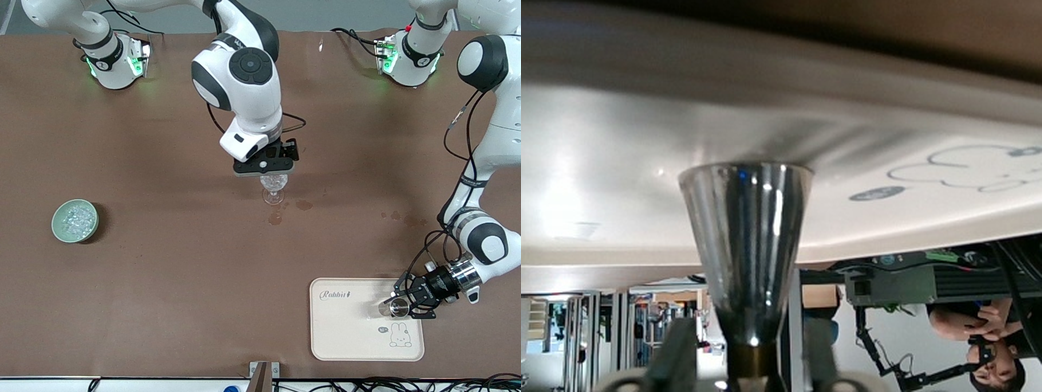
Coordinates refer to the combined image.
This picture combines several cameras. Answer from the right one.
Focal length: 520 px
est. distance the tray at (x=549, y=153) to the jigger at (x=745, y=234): 5.0 centimetres
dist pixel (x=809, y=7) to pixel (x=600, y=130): 5.2 centimetres
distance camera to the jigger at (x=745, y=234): 13.3 centimetres
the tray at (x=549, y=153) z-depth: 11.5 centimetres
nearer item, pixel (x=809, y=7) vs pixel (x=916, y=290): pixel (x=809, y=7)
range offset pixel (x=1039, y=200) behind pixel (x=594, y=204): 3.4 centimetres
